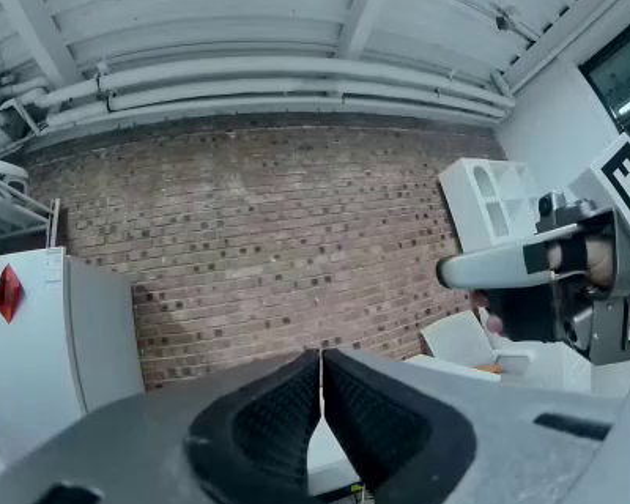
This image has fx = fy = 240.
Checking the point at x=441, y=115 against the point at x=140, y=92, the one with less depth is the point at x=140, y=92.
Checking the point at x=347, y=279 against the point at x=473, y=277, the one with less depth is the point at x=473, y=277.
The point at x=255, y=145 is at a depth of 145 centimetres.
